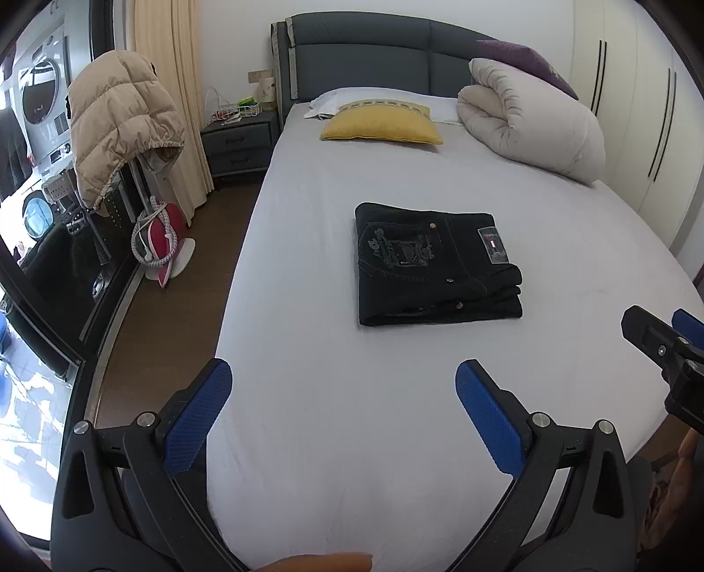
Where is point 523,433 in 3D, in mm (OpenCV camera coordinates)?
(50, 41, 57)

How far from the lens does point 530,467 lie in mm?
45

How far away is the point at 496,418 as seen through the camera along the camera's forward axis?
71mm

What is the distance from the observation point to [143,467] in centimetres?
4.3

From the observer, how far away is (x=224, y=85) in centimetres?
141.0

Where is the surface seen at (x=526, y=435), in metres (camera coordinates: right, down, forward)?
(0.051, 0.041, 0.056)

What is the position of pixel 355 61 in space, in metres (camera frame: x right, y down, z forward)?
(0.059, -1.456, 1.280)

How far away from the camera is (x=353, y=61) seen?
1280mm

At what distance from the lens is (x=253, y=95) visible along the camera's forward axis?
1.509 metres

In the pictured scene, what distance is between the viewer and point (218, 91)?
1435 millimetres

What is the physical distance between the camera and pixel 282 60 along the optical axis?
1242 millimetres

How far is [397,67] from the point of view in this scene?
4.286 ft
